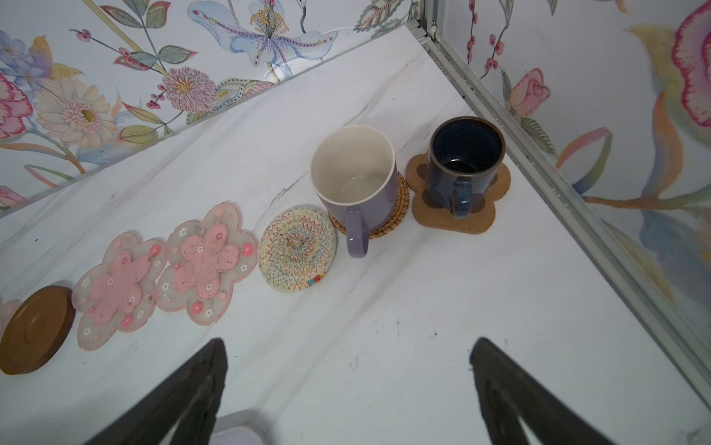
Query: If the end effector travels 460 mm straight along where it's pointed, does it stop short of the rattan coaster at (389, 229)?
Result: no
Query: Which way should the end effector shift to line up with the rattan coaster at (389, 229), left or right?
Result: right
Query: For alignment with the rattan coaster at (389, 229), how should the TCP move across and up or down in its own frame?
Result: 55 mm to the right; 67 mm down
